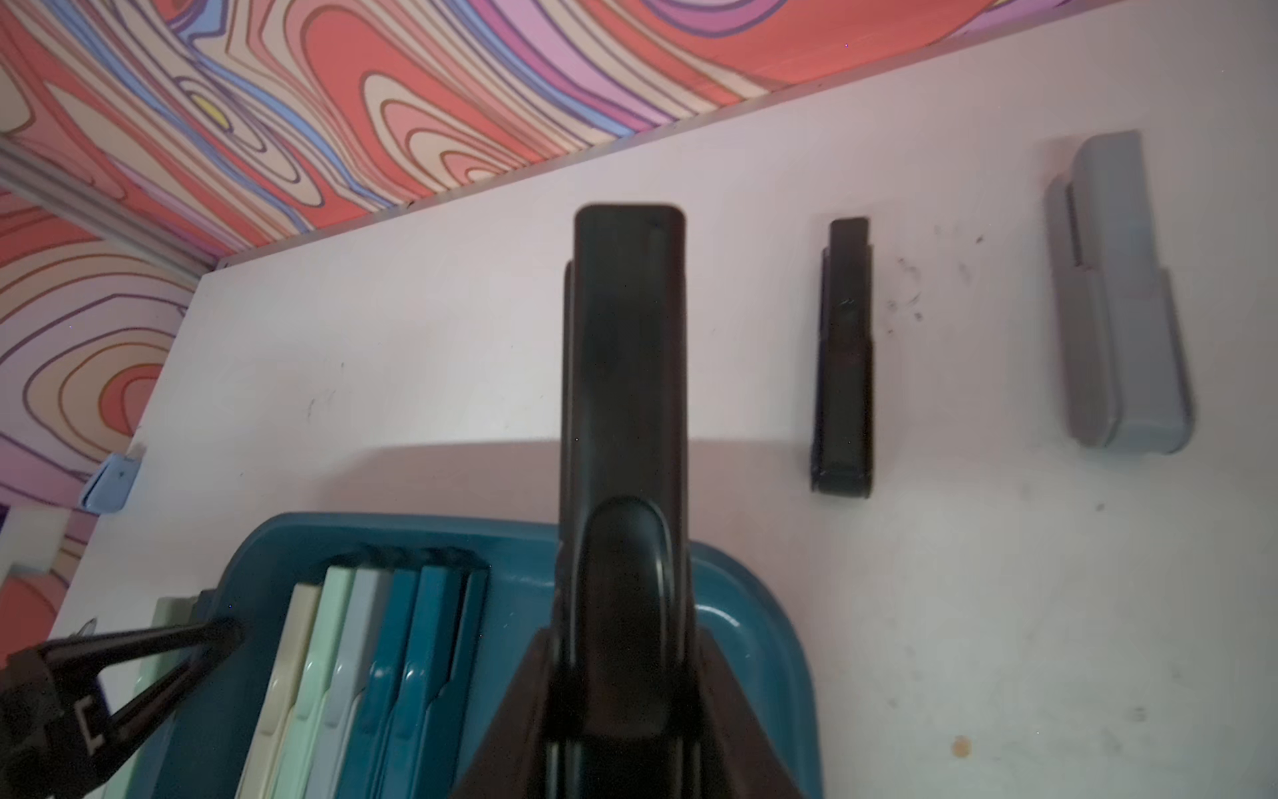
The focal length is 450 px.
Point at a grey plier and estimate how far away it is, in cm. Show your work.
Pixel: (1119, 296)
Edges: (1095, 135), (1134, 452)
Span in the image = sqrt((1134 - 1095)^2 + (452 - 135)^2) = 319 px
Actual span ≈ 14.6 cm
Depth = focal length * actual span / span in the image = 450 * 14.6 / 319 = 20.6 cm
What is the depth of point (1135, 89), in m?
0.26
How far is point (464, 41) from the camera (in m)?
0.35
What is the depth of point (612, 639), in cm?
7.2
